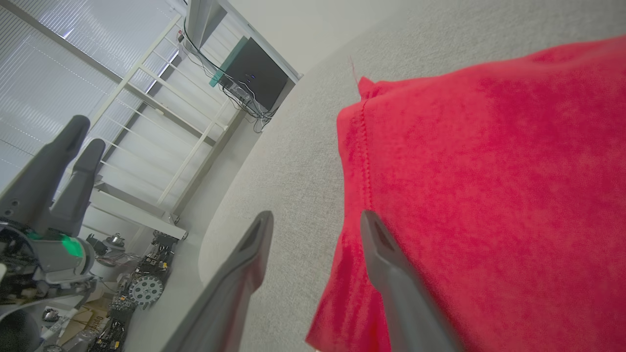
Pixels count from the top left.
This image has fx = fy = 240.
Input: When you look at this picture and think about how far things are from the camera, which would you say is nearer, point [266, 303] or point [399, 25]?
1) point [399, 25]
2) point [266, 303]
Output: 2) point [266, 303]
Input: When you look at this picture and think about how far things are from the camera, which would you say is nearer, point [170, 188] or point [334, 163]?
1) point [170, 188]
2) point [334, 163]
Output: 2) point [334, 163]
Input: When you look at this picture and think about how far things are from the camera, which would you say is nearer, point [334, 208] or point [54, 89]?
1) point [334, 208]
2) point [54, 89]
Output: 1) point [334, 208]
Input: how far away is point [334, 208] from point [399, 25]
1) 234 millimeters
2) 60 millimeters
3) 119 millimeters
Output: 1) 234 millimeters
